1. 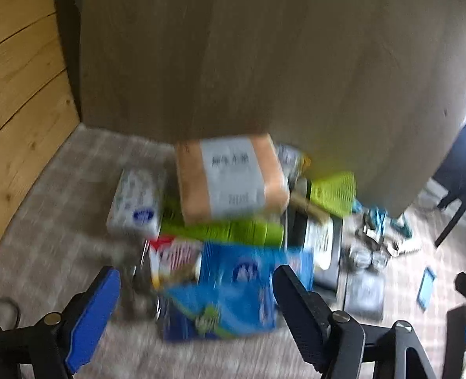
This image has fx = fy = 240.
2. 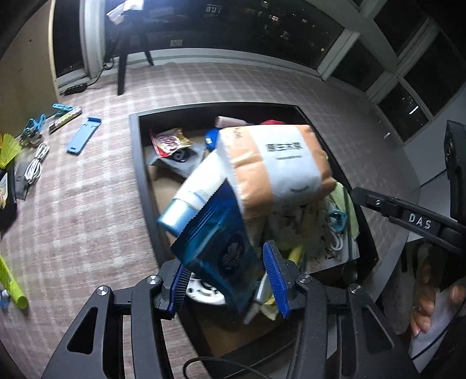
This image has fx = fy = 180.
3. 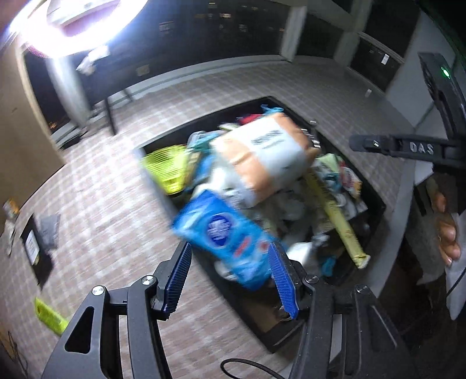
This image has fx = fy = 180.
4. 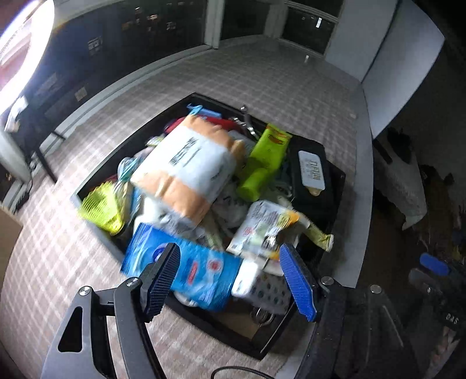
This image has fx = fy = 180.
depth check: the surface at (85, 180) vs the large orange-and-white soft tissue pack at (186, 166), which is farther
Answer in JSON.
{"answer": "surface at (85, 180)"}
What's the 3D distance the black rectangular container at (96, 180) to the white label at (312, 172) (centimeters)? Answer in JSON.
{"answer_cm": 33}
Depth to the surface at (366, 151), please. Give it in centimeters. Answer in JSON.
{"answer_cm": 40}
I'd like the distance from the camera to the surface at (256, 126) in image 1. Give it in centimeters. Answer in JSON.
{"answer_cm": 31}
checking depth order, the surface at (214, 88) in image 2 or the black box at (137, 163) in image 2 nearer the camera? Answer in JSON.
{"answer": "black box at (137, 163) in image 2"}
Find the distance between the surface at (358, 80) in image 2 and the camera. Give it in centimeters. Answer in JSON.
{"answer_cm": 65}
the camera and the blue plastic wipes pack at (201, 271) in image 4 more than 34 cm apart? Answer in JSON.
{"answer": false}
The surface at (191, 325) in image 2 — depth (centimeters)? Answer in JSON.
{"answer_cm": 13}
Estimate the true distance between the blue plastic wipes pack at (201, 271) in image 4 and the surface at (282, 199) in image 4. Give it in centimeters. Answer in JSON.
{"answer_cm": 13}
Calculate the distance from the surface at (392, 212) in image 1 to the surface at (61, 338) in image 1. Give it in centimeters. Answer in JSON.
{"answer_cm": 45}
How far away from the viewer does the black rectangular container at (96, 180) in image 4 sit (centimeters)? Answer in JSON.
{"answer_cm": 22}
